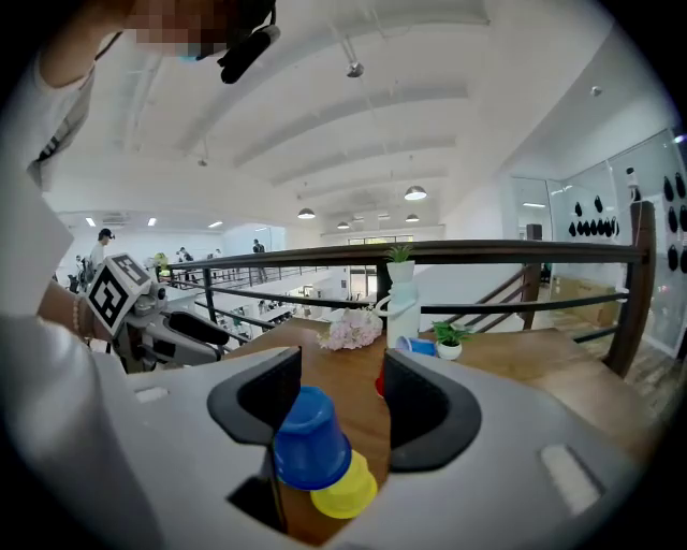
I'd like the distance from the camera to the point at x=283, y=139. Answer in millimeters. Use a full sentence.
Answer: The estimated depth of the point at x=283, y=139 from the camera is 2985 mm.
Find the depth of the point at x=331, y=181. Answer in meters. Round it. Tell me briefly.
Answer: The point at x=331, y=181 is at a depth of 4.56 m.
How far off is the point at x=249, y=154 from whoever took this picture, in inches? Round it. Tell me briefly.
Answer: The point at x=249, y=154 sits 129 in from the camera.
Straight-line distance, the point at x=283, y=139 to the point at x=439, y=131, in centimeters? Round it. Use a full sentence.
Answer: The actual distance between the point at x=283, y=139 and the point at x=439, y=131 is close to 342 cm.
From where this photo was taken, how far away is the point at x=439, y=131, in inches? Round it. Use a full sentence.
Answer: The camera sees the point at x=439, y=131 at a depth of 98 in.
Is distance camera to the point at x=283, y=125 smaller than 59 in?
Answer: No.
